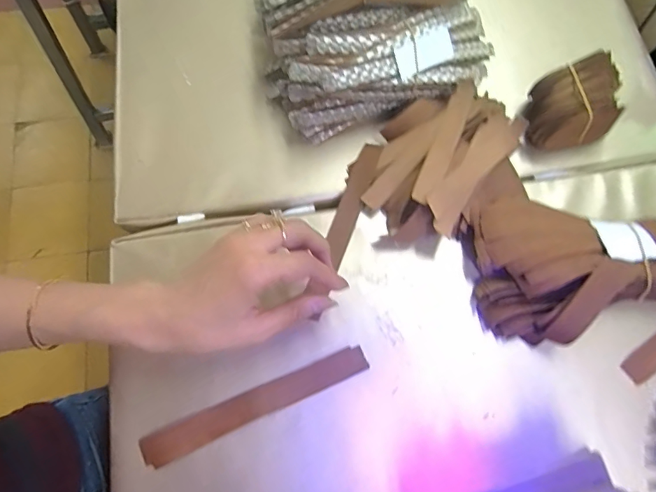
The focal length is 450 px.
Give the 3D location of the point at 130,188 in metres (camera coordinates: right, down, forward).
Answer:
(-0.173, -0.051, 0.392)

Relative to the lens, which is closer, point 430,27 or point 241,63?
point 430,27

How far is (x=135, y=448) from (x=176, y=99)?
30.3cm

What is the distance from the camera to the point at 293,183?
400 mm

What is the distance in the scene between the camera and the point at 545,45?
452mm

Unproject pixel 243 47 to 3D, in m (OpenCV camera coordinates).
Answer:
(-0.084, -0.198, 0.446)

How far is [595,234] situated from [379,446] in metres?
0.233

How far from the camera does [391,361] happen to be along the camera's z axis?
346mm

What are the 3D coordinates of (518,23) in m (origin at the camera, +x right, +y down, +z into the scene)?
(0.194, -0.227, 0.455)

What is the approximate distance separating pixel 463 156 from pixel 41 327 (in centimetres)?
33.3

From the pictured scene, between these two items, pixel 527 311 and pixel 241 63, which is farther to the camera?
pixel 241 63

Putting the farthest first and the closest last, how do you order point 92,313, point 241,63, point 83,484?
point 241,63 > point 83,484 > point 92,313

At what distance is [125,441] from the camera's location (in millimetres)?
327

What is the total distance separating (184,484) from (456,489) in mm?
193

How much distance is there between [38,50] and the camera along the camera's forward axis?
122.4cm

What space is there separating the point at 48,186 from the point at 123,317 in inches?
40.70

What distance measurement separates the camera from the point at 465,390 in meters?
0.341

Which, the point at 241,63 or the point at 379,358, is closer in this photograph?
the point at 379,358

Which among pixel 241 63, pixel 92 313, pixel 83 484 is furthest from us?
pixel 241 63

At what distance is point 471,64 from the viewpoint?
15.44 inches

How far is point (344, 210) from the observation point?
1.263 ft

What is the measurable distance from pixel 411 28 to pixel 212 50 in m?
0.200

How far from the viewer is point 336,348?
34.7cm
